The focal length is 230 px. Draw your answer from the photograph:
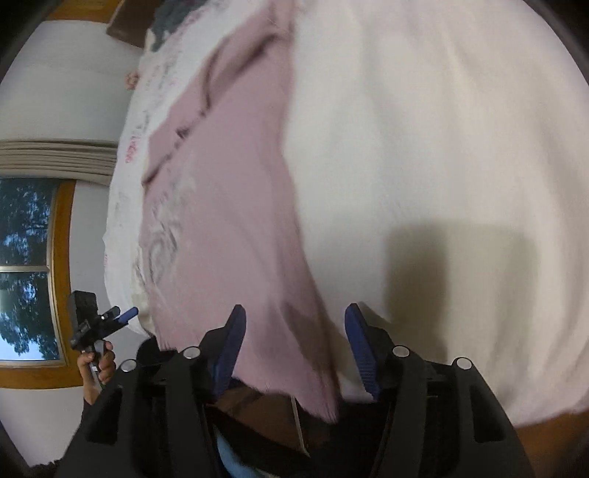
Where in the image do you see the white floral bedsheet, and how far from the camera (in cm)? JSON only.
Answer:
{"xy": [423, 147], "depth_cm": 10.0}

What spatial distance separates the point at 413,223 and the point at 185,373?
0.130 m

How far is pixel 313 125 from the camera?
0.145 metres

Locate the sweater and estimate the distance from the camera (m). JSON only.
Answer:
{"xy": [228, 206], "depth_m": 0.210}

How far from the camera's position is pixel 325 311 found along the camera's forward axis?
147 millimetres

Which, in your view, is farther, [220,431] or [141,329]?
[141,329]

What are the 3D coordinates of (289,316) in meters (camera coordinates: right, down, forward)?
(-0.004, 0.050, 0.165)

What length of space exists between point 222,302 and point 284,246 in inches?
4.54

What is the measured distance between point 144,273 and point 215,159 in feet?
1.146

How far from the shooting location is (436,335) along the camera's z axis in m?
0.103

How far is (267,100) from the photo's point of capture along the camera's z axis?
176 mm

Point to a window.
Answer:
[30, 265]

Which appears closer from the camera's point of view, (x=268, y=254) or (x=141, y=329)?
(x=268, y=254)

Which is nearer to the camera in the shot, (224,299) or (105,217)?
(224,299)

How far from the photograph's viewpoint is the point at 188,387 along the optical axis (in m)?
0.067

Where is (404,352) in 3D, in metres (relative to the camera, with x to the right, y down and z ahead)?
(0.044, 0.041, 0.077)

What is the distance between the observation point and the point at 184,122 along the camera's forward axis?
0.330m

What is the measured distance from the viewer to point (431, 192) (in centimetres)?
10.1

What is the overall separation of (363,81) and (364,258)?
0.120 m

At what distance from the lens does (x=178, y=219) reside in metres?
0.303
